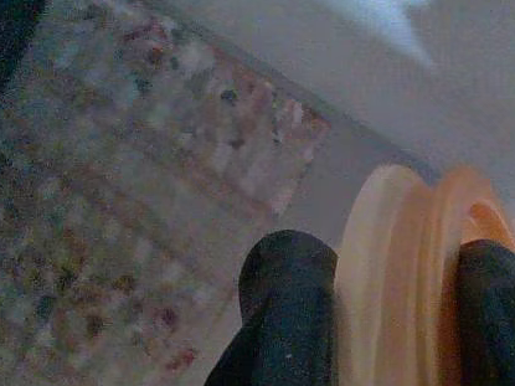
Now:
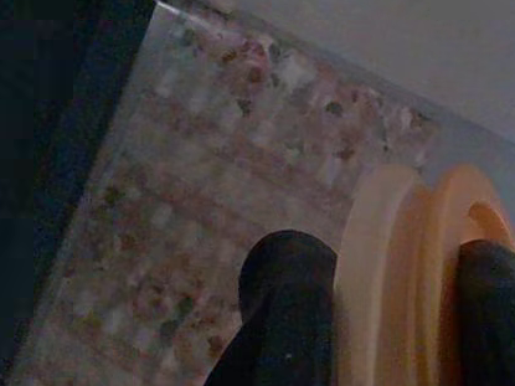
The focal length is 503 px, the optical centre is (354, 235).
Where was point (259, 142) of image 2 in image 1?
[154, 123]
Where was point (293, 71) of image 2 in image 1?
[193, 56]
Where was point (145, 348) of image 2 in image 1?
[21, 321]
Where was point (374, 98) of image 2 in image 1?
[269, 91]
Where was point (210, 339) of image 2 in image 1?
[88, 317]
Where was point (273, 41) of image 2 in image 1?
[175, 25]
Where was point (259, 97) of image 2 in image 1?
[158, 78]
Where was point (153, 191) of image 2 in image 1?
[42, 163]
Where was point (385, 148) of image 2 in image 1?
[275, 140]
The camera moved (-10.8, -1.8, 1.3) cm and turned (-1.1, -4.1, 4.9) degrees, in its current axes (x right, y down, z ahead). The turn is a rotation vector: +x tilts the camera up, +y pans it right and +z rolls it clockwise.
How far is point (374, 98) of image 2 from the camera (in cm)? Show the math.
Match in image 1: (269, 91)
Lens distortion: small
Without the rotation = (269, 91) rotated by (1.1, 4.1, -4.9) degrees = (293, 88)
Shift in x = 293 − 374 = -81 px
Pixels from centre = 293 − 354 = -61 px
Depth = (focal length × move right − pixels from centre × move ahead) ÷ shift = (503 × (-10.8) − (-61) × 1.3) ÷ (-81) = (-5432.4 − (-79.3)) ÷ (-81) = -5353.1 ÷ (-81) = 66.1 cm
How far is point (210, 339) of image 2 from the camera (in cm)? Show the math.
Match in image 1: (88, 317)
Lens distortion: small
Without the rotation = (88, 317) rotated by (1.1, 4.1, -4.9) degrees = (140, 325)
Shift in x = 140 − 210 = -70 px
Pixels from centre = 140 − 354 = -214 px
Depth = (focal length × move right − pixels from centre × move ahead) ÷ shift = (503 × (-10.8) − (-214) × 1.3) ÷ (-70) = (-5432.4 − (-278.2)) ÷ (-70) = -5154.2 ÷ (-70) = 73.6 cm
